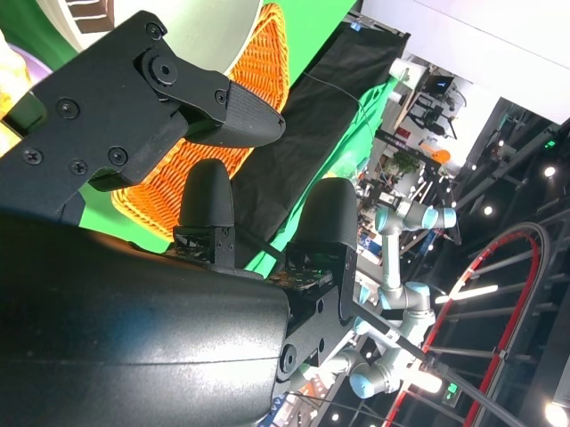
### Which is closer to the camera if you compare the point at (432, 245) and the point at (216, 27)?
The nearer one is the point at (216, 27).

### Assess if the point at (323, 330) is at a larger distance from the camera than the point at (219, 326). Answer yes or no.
Yes.

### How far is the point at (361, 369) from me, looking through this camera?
It's about 158.5cm away.

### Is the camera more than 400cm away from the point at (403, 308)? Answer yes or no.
No.

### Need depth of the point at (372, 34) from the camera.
I'd say 107.5cm.

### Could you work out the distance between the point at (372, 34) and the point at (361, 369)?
Somewhere around 138.6cm.

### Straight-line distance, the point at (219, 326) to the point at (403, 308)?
I'd say 172.9cm.

